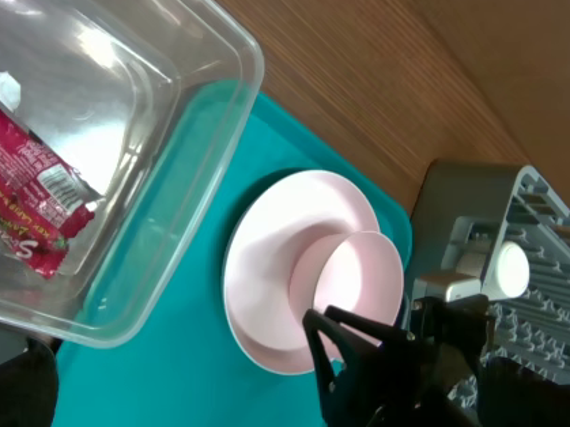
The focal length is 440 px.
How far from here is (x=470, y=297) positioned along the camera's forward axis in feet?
0.879

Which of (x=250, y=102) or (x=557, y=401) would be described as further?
(x=250, y=102)

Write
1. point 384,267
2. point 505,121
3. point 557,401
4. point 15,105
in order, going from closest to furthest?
point 557,401 < point 15,105 < point 384,267 < point 505,121

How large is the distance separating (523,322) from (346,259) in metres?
0.326

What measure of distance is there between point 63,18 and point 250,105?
0.462 ft

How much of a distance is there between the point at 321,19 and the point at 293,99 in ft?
0.271

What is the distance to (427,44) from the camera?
51.0 centimetres

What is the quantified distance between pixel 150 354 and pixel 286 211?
16.5cm

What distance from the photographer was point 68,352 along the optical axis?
11.72 inches

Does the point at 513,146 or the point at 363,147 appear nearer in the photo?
the point at 363,147

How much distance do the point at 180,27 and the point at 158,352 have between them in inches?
9.28

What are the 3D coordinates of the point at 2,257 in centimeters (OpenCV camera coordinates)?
(-17.7, 2.8, 26.8)

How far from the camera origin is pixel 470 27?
0.490m

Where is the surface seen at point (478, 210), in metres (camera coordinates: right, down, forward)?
(0.203, -0.004, 0.471)

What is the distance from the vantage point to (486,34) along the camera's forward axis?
488mm

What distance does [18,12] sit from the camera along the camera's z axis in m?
0.263

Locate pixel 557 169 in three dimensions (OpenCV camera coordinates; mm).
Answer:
(405, -66, 669)

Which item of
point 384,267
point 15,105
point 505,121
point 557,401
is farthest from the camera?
point 505,121

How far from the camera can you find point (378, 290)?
45.2 centimetres

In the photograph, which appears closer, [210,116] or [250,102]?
[250,102]

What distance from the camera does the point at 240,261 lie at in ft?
1.229

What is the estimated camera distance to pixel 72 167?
26.6 cm

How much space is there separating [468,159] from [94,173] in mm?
468
